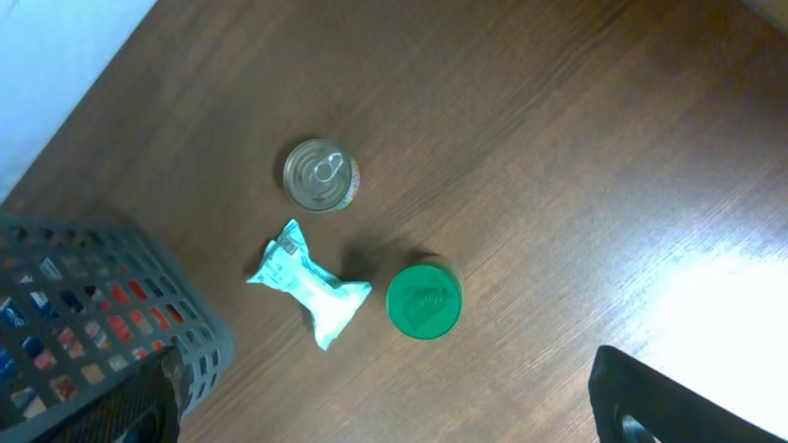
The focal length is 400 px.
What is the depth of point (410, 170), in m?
0.430
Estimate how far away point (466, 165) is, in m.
0.419
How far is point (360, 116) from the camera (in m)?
0.440
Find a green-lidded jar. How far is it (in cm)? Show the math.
Location: (425, 288)
Endpoints: (398, 327), (454, 272)
Size in pixels = sqrt((454 - 398)^2 + (327 - 272)^2) = 78 px
Actual size ≈ 6.9 cm
Depth = focal length * actual size / size in pixels = 400 * 6.9 / 78 = 35.4 cm
